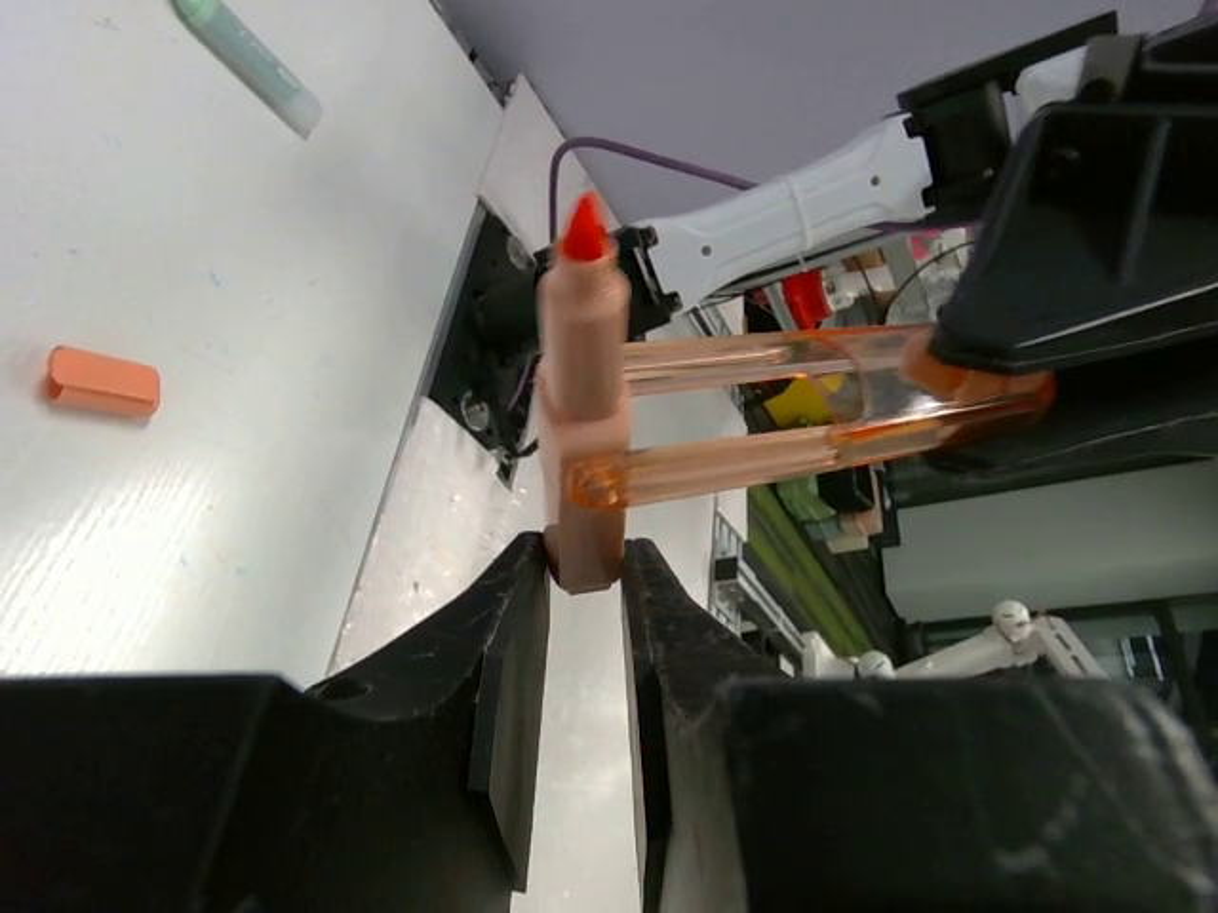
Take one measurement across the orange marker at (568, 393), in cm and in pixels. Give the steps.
Physical span ~ 1.3 cm
Endpoints: (537, 393), (627, 393)
Span in pixels = 627 - 537 = 90 px
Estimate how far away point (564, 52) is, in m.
0.690
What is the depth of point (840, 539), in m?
4.387
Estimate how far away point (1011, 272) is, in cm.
12.9
